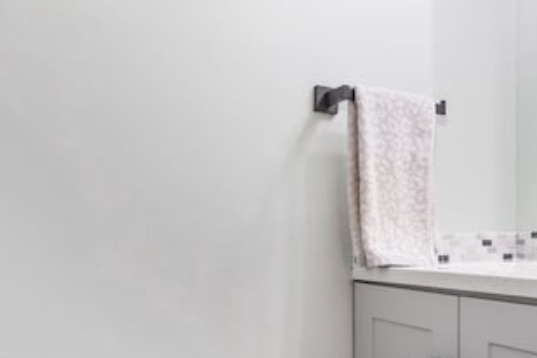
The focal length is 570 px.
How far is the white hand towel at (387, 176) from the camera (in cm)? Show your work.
Endpoints: (390, 89), (390, 267)
Physical span ≈ 38.2 cm
Apparent span = 267 − 89 = 178 px
Distance = focal length × physical span / apparent span = 570 × 38.2 / 178 = 122.3 cm
